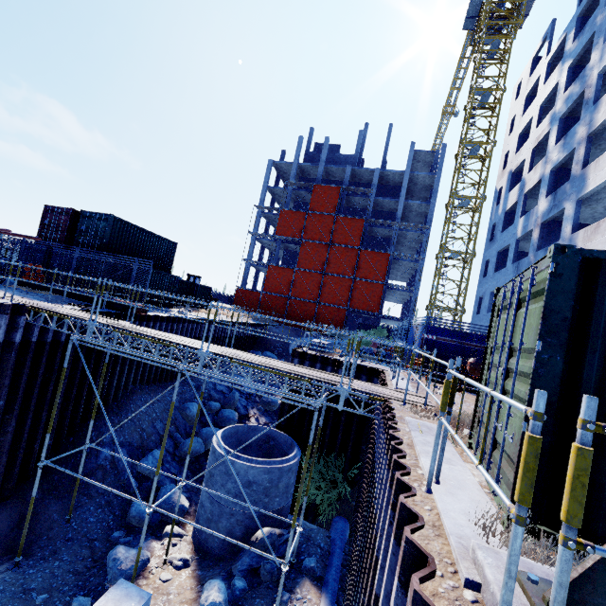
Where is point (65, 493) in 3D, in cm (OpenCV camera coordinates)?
(-903, 727, 1154)

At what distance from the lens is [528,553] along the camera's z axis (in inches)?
86.7

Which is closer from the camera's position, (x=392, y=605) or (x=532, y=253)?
(x=392, y=605)

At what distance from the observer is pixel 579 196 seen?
17.9 m

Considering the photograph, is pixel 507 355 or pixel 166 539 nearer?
pixel 507 355

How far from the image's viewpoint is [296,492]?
13109 millimetres

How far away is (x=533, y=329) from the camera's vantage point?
307cm

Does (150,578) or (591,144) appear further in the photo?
(591,144)

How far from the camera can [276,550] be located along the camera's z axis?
380 inches

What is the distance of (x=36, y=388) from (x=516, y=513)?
47.1ft

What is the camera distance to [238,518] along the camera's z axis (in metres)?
9.96

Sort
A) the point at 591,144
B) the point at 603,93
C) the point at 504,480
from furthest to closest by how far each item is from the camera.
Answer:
the point at 603,93 > the point at 591,144 > the point at 504,480

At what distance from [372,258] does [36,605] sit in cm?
3737

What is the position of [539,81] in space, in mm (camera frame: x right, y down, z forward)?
(21551, -20169, 27641)

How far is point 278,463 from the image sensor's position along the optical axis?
34.3 feet

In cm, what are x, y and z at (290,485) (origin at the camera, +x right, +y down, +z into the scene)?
(-46, 654, 1087)

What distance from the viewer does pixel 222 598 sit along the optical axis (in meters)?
7.58

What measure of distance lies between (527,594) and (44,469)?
622 inches

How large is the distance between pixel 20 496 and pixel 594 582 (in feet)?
52.1

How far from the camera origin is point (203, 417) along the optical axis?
60.0 feet

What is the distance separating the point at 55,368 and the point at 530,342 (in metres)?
14.5

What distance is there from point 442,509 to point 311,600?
7730mm

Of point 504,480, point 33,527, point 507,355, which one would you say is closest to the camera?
point 504,480
